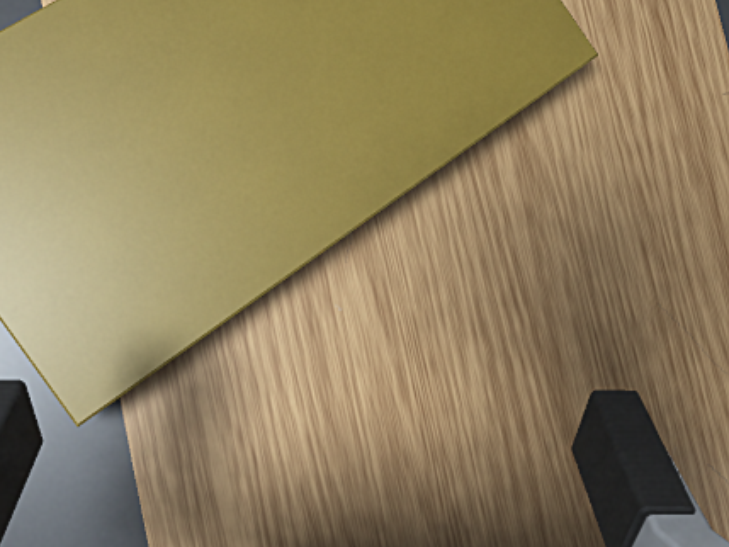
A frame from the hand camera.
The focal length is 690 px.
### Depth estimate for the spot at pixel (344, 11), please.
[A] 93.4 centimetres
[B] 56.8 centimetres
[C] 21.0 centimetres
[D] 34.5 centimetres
[C] 21.0 centimetres

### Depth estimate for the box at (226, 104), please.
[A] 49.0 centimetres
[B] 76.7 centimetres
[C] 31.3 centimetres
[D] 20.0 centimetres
[D] 20.0 centimetres

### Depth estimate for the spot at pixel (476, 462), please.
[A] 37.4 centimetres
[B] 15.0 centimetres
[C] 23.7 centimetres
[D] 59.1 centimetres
[C] 23.7 centimetres

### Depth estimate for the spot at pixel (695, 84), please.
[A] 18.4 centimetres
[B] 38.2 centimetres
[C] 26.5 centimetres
[C] 26.5 centimetres

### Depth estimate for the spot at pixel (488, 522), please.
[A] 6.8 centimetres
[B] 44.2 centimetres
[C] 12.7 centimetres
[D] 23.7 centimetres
[D] 23.7 centimetres

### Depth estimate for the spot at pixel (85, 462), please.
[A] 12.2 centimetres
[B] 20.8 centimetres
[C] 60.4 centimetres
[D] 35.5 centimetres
[B] 20.8 centimetres

